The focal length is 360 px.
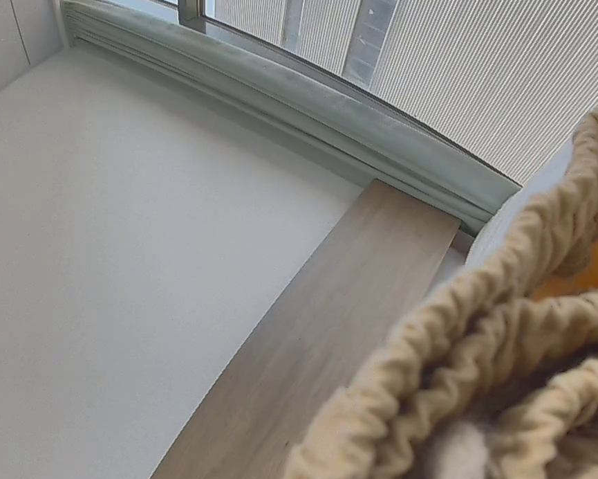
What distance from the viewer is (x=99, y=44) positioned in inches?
70.27

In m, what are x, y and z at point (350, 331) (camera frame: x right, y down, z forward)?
(0.147, 0.273, 1.038)

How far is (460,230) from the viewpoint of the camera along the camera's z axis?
130.6cm

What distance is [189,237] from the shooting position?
1.263m

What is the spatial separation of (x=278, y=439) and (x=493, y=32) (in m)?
1.290

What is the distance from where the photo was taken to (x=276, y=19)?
137.0 cm

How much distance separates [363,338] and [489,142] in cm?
78.8

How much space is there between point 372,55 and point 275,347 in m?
1.033

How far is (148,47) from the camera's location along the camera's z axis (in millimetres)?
1589

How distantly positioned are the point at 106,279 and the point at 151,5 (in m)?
1.370

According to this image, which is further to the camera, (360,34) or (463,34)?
(360,34)

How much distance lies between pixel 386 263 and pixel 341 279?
16.9 cm

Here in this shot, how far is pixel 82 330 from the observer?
41.70 inches

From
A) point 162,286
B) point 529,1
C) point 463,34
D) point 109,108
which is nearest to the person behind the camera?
point 529,1

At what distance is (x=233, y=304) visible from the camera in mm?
1124

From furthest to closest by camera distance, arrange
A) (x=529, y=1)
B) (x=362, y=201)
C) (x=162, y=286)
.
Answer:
(x=362, y=201), (x=162, y=286), (x=529, y=1)

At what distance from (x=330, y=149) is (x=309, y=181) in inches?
5.92

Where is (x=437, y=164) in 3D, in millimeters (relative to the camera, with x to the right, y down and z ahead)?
(470, -271, 1177)

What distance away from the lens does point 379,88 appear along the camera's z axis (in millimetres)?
1280

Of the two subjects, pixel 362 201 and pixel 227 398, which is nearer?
pixel 227 398

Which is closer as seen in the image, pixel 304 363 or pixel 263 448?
pixel 263 448

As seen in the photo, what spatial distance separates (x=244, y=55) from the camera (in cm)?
137.0

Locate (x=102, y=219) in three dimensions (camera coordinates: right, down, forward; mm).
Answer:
(-727, -87, 1302)
